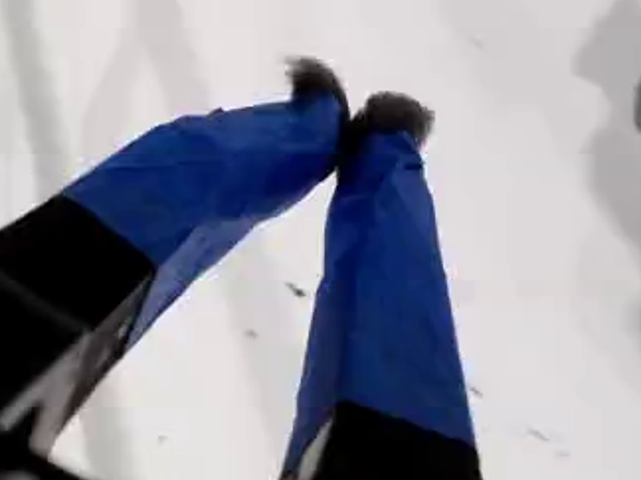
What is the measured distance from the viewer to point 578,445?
0.777 feet

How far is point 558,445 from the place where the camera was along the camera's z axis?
24.3 centimetres

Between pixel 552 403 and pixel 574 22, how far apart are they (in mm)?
95

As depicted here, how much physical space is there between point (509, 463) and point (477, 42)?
0.374 ft

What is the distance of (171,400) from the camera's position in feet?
1.440

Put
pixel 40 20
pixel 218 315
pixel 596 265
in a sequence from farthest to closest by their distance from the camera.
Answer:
1. pixel 40 20
2. pixel 218 315
3. pixel 596 265

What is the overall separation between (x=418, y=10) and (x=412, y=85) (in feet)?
0.073

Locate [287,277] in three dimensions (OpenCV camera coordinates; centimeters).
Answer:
(-1.2, 1.3, 34.6)

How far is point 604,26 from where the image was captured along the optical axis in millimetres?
228

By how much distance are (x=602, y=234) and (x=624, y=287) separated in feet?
0.045

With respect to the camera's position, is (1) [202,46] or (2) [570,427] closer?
(2) [570,427]

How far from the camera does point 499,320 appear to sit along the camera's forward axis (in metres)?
0.260

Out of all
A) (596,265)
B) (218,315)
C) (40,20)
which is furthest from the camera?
(40,20)

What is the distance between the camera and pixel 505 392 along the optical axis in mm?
258

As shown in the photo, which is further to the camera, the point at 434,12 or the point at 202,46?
the point at 202,46

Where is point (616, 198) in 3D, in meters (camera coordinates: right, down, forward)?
(0.069, -0.010, 0.225)

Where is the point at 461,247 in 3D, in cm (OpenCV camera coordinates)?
(4.0, 0.2, 27.1)

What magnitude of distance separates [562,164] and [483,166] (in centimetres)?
2.8

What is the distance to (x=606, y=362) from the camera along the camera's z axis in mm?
229

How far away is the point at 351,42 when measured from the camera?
315mm

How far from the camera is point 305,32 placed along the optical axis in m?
0.339

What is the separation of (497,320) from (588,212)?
4.3cm
